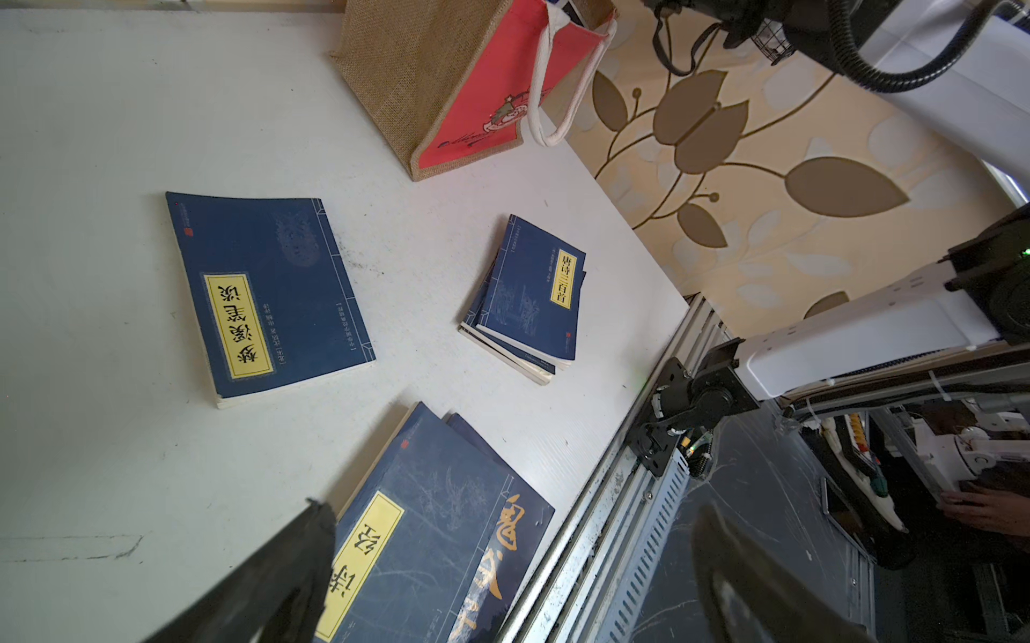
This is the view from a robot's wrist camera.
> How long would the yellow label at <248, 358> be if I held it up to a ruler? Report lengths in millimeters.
91mm
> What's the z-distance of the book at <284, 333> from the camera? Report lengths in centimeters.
32.7cm
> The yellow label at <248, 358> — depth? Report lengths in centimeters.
30.3cm
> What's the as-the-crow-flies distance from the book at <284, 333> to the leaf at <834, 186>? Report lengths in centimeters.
76.8cm
